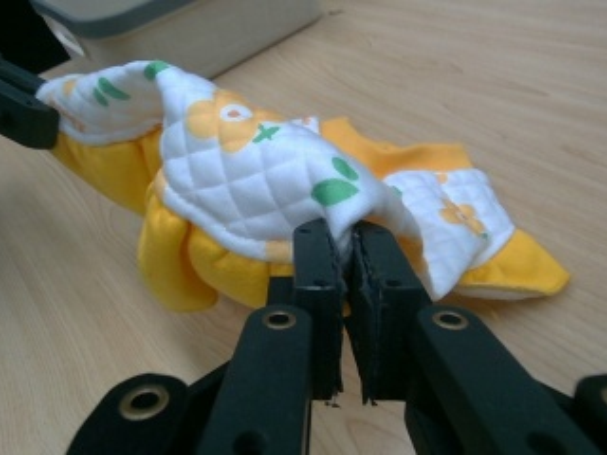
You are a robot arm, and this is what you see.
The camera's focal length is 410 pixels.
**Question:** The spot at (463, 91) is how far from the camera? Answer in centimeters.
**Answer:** 32.4 centimeters

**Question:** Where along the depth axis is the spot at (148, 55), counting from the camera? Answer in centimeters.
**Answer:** 34.8 centimeters

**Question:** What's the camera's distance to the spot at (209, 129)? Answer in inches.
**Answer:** 5.4 inches

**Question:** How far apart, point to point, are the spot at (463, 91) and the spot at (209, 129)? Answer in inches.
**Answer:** 10.1 inches

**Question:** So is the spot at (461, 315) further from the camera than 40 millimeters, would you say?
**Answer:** Yes

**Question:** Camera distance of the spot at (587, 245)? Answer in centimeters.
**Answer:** 21.5 centimeters

